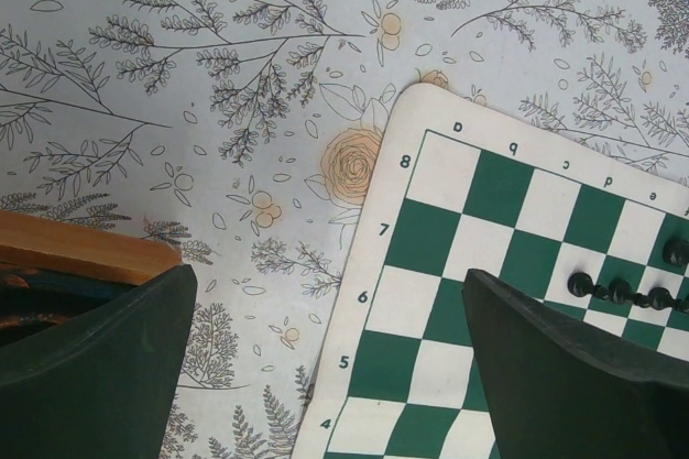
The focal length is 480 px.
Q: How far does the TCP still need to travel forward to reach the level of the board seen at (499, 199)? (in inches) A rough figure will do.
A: 4 in
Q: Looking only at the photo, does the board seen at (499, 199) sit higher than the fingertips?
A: yes
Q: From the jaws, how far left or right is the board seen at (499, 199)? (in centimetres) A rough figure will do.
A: 9 cm to the right
